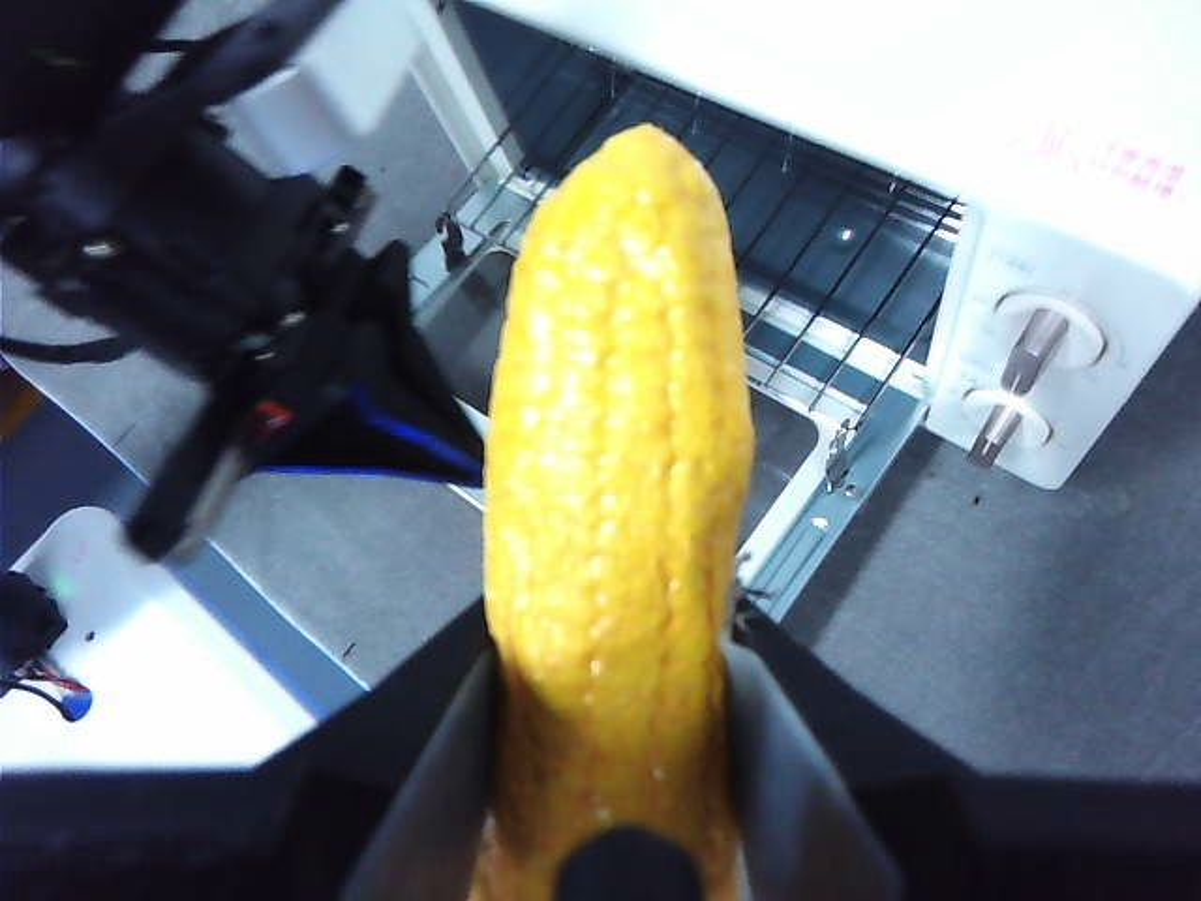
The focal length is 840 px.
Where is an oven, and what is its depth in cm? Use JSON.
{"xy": [1051, 226], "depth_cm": 24.9}
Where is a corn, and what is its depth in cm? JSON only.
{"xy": [618, 488], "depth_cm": 9.7}
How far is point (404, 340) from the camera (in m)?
0.292
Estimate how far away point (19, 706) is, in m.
0.470
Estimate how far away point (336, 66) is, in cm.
24.1
